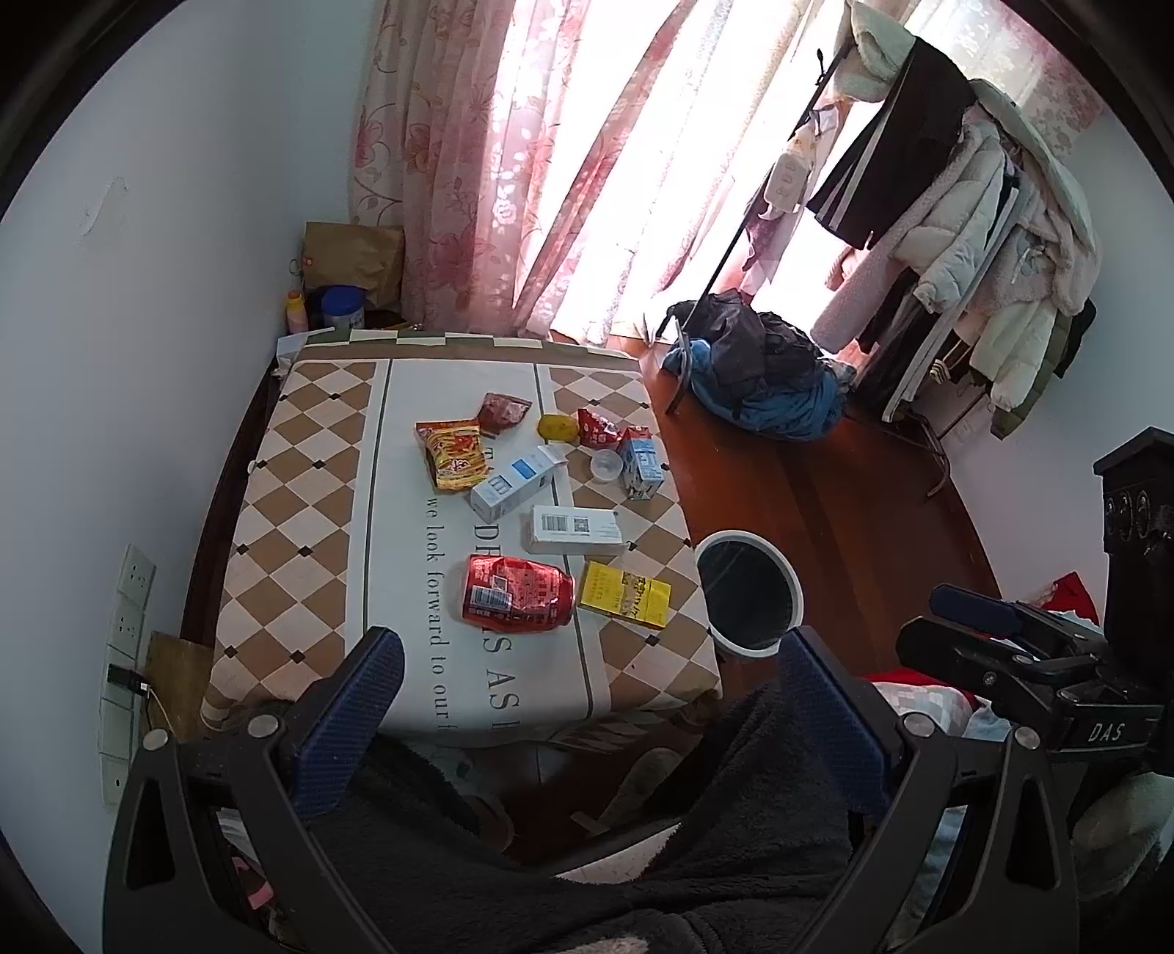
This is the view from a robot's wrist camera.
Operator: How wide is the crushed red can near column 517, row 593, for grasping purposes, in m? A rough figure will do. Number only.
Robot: 0.07
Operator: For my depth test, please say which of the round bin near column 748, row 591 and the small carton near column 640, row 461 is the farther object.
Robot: round bin
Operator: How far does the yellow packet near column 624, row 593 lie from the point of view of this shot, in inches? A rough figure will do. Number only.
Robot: 20
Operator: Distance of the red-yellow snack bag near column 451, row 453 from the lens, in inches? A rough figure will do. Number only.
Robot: 21
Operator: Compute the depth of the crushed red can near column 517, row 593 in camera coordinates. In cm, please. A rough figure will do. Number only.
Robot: 42
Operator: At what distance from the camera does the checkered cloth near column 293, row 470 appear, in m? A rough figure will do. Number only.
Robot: 0.47
